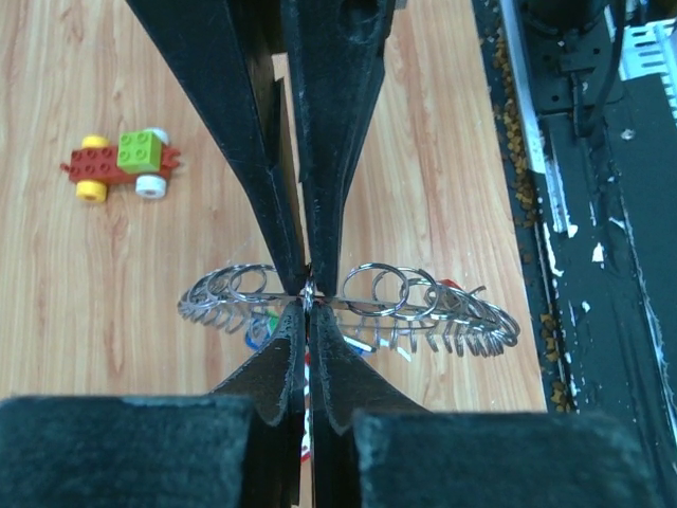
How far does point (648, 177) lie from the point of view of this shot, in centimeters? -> roughly 38.3 cm
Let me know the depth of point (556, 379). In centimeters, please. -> roughly 36.4 cm
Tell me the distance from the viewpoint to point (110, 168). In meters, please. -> roughly 0.418 m
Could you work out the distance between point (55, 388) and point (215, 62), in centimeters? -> roughly 42.4 cm
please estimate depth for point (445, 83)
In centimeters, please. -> roughly 43.1 cm
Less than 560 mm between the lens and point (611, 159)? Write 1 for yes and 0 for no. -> 1
